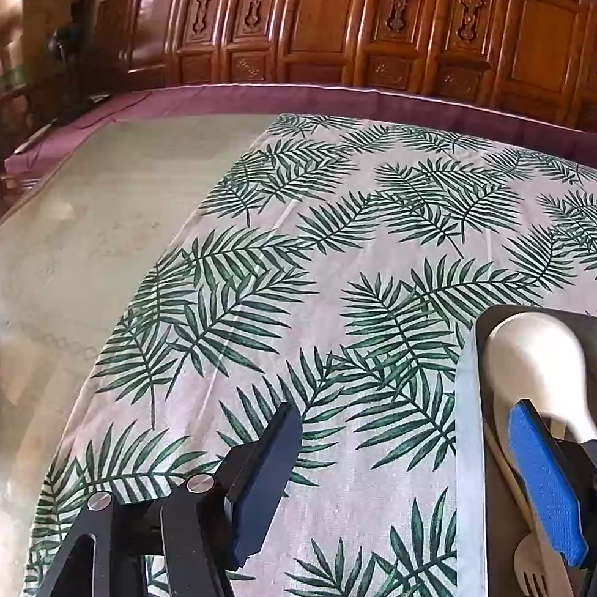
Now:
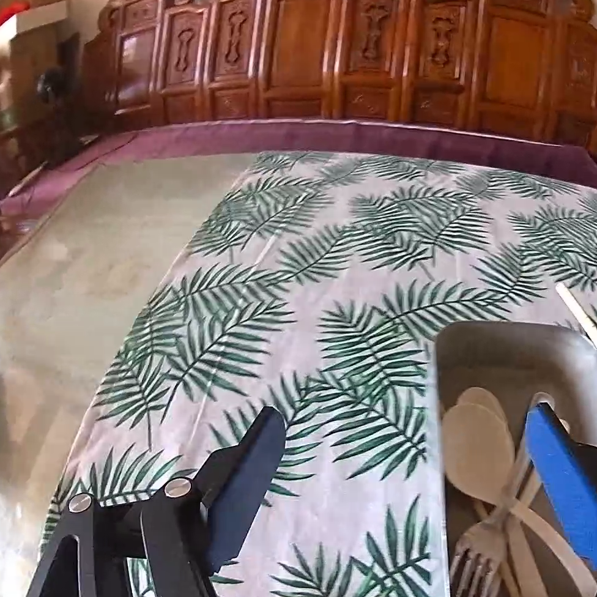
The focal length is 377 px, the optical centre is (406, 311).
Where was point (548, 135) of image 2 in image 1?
[571, 120]
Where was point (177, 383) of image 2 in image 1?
[184, 355]
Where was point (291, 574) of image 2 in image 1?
[308, 572]
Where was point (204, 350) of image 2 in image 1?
[216, 319]
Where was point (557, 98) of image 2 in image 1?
[583, 84]
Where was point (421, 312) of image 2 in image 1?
[451, 290]
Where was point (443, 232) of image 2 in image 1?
[473, 208]
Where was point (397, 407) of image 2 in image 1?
[426, 391]
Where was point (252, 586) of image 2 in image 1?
[266, 584]
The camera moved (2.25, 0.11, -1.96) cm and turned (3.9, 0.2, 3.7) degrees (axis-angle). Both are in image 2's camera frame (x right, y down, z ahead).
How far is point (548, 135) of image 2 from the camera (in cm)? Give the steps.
Match in image 1: (571, 120)
Lens distortion: too large to triangulate
Depth: about 110.8 cm
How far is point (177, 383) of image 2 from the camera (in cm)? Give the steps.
Match in image 1: (184, 355)
Lens distortion: too large to triangulate
Depth: about 24.9 cm
